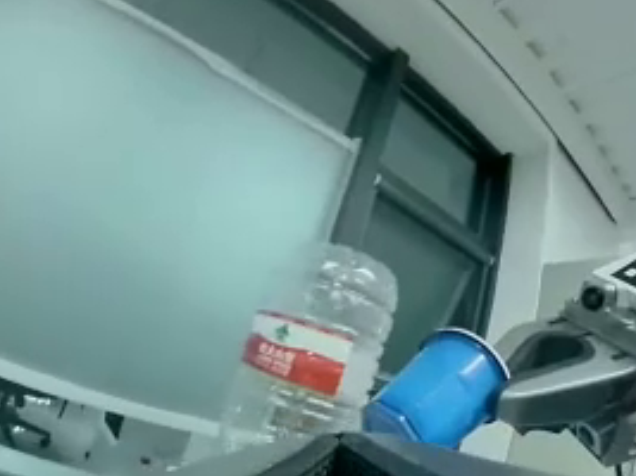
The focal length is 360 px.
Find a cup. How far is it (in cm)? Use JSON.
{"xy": [439, 384], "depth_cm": 20.1}
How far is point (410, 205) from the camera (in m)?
1.52
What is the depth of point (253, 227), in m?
1.26
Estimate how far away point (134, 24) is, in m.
1.05
